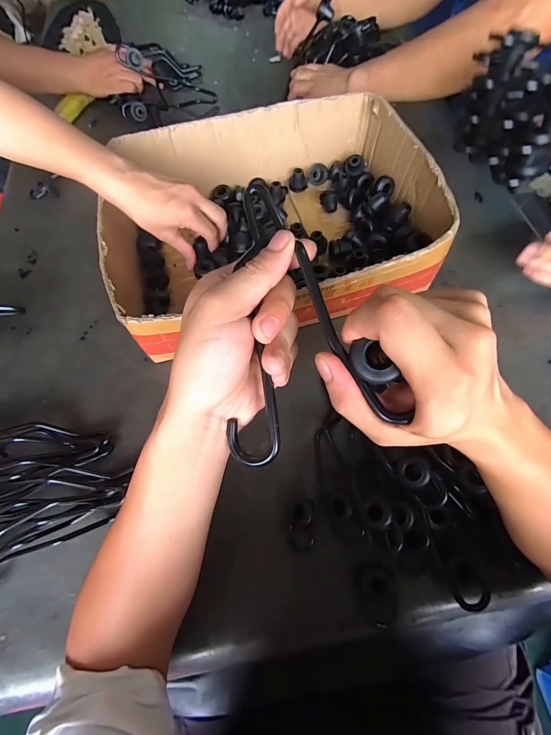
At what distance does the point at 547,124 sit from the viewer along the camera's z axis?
0.330 m

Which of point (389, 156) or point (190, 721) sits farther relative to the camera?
point (389, 156)

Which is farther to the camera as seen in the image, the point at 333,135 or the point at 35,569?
the point at 333,135

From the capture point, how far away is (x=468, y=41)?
436 millimetres

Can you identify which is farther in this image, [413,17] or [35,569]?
[413,17]

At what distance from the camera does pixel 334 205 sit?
546 mm

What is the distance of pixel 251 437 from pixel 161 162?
1.428 feet

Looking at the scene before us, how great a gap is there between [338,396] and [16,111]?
49.2 centimetres

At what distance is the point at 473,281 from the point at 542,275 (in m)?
0.083

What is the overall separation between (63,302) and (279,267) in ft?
1.539

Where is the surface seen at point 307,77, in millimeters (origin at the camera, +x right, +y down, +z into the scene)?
(60, -534, 610)

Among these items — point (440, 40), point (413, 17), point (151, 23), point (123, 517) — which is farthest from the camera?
point (151, 23)

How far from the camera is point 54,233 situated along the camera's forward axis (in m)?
0.588

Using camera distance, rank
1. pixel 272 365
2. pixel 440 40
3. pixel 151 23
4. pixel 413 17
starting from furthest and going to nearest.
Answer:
pixel 151 23, pixel 413 17, pixel 440 40, pixel 272 365

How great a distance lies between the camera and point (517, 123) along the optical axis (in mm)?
359

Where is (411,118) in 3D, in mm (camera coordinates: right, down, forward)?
(283, -518, 689)

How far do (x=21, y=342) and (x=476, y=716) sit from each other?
0.738 meters

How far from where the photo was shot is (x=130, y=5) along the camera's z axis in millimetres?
944

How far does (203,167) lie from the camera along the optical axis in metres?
0.533

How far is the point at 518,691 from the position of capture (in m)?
0.385

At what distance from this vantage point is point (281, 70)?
77.1cm

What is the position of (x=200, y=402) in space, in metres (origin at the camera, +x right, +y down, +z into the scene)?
(-0.044, 0.021, 0.196)

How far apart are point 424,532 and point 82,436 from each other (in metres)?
0.413
